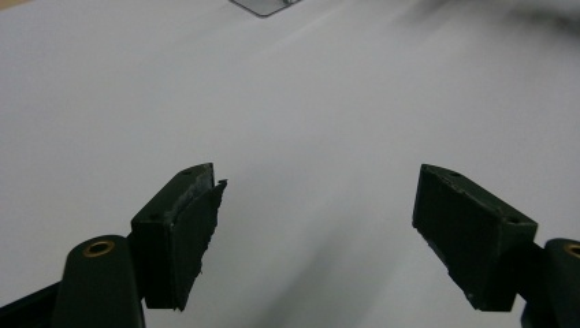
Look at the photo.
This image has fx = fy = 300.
the point at (47, 37) distance to camera	27.0cm
the point at (493, 163) distance to camera	21.2cm
the point at (214, 256) distance to camera	16.2cm
the point at (282, 183) distance to camera	19.2cm
the point at (152, 170) distance to camera	19.3cm
